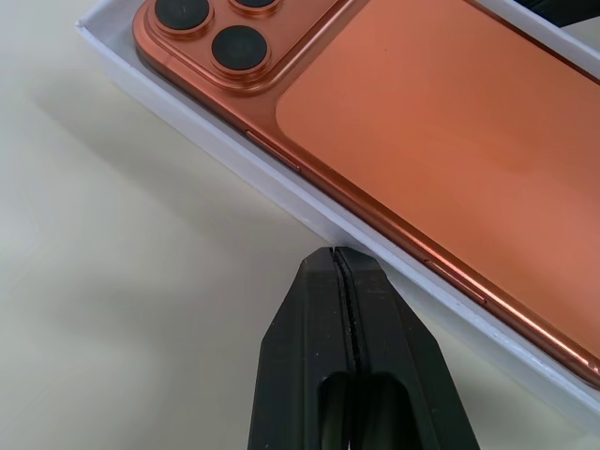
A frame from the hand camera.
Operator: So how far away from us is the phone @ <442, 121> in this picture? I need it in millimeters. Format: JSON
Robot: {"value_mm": 92}
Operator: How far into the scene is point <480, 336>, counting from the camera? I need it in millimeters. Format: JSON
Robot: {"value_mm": 87}
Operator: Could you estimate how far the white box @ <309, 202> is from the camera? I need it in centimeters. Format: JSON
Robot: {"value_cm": 9}
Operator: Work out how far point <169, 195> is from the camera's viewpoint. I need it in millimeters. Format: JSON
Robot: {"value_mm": 100}
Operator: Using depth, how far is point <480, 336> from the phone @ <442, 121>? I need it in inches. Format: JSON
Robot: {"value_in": 2}
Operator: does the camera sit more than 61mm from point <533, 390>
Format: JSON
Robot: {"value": true}
